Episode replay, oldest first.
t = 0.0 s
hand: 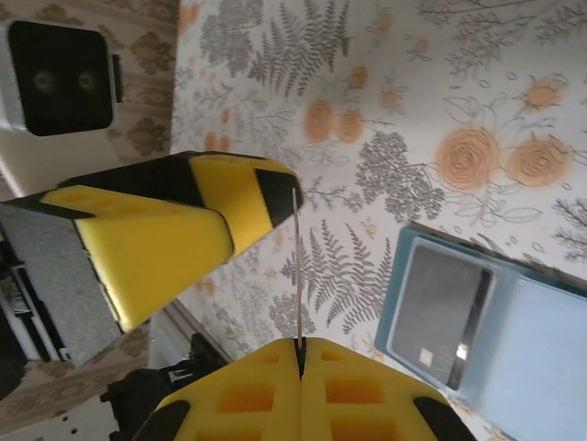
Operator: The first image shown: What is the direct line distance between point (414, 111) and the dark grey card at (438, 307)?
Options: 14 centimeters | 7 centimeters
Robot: 14 centimeters
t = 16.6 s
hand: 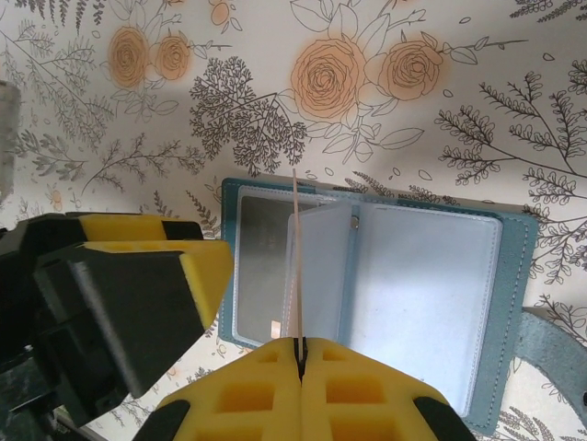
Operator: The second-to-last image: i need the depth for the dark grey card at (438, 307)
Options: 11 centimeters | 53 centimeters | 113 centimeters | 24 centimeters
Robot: 24 centimeters
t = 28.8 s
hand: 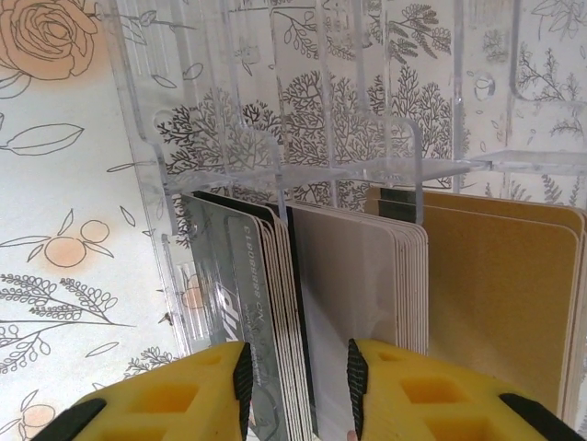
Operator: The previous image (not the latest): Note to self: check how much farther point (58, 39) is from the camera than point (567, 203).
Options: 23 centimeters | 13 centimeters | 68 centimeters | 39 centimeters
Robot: 13 centimeters
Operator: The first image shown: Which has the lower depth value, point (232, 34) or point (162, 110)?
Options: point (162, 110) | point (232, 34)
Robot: point (232, 34)
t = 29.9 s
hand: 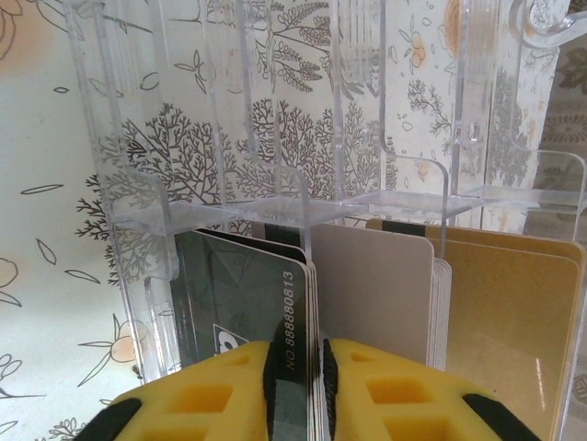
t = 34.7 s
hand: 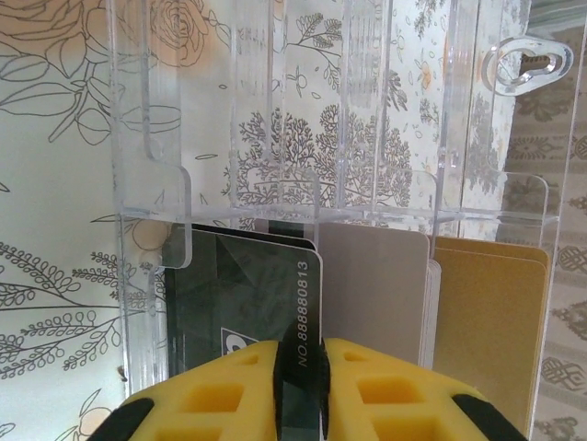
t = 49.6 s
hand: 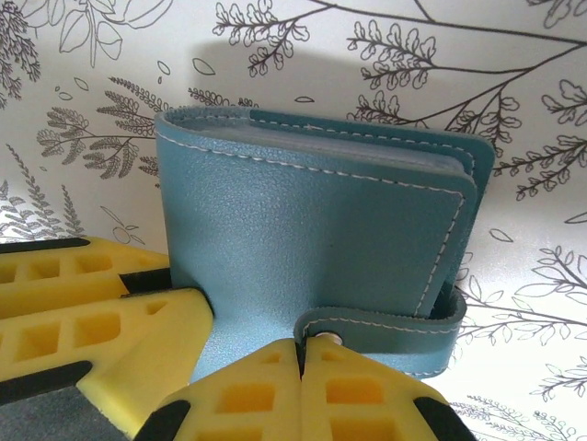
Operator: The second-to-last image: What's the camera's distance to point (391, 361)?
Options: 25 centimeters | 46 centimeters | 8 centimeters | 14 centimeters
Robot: 8 centimeters
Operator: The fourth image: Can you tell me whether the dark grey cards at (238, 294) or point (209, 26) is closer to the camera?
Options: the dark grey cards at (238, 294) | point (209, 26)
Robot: the dark grey cards at (238, 294)
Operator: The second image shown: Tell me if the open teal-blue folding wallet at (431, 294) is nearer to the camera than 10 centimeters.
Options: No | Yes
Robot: No
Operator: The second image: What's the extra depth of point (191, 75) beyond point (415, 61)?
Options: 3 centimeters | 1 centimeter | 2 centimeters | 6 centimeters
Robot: 6 centimeters
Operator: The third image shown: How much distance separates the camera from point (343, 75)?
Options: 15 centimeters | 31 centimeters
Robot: 15 centimeters
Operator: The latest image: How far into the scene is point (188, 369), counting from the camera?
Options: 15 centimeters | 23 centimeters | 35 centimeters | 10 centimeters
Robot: 10 centimeters
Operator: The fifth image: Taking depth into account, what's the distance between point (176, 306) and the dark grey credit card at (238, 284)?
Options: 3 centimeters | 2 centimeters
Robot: 3 centimeters
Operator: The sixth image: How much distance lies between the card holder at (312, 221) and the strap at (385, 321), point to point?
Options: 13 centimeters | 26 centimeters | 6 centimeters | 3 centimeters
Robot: 3 centimeters
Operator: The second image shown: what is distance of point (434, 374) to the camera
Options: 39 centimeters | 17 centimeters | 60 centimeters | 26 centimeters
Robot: 17 centimeters
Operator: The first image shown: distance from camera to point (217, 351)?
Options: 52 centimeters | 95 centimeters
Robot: 52 centimeters
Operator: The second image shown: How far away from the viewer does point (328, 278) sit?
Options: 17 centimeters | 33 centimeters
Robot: 17 centimeters
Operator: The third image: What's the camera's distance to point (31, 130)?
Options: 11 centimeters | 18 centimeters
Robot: 11 centimeters
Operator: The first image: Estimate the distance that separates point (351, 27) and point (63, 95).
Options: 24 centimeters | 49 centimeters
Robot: 24 centimeters
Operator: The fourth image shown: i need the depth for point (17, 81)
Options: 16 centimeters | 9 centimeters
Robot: 9 centimeters
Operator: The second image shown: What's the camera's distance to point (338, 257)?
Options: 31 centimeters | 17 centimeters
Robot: 17 centimeters
